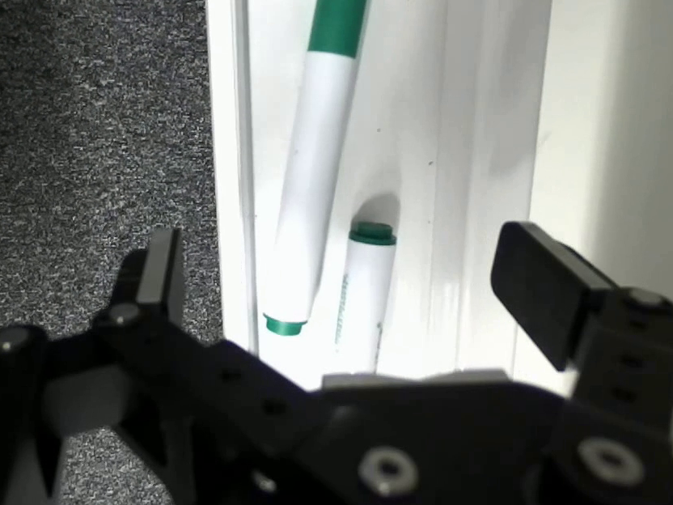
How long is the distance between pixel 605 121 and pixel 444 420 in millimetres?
481

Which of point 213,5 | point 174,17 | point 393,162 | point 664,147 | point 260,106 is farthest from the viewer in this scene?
point 174,17

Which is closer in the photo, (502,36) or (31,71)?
(502,36)

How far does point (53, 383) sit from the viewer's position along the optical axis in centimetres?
9.8

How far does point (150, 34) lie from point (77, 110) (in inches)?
5.87

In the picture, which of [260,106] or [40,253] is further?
[40,253]

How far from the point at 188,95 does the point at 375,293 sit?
672 mm

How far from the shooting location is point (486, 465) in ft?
0.278

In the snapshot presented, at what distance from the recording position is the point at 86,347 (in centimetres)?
10.7

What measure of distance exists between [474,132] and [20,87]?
71.5 centimetres

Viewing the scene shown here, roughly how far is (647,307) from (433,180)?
95 mm

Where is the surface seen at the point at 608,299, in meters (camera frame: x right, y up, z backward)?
(0.059, -0.010, -0.132)

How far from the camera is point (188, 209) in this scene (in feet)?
2.719

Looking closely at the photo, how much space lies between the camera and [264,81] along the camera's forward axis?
18.4 centimetres

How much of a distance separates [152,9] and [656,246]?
662 mm

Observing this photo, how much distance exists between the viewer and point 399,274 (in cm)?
21.6

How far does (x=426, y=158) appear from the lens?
0.684ft

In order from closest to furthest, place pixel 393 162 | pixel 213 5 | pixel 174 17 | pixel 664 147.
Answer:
pixel 393 162, pixel 664 147, pixel 213 5, pixel 174 17

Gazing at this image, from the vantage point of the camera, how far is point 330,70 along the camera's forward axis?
0.583 feet

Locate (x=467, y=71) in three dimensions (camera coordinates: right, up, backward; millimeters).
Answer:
(44, 62, -198)

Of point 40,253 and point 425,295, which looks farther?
point 40,253

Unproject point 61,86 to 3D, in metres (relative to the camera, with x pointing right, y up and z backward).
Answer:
(-0.380, 0.229, -0.721)

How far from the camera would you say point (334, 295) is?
21.4cm
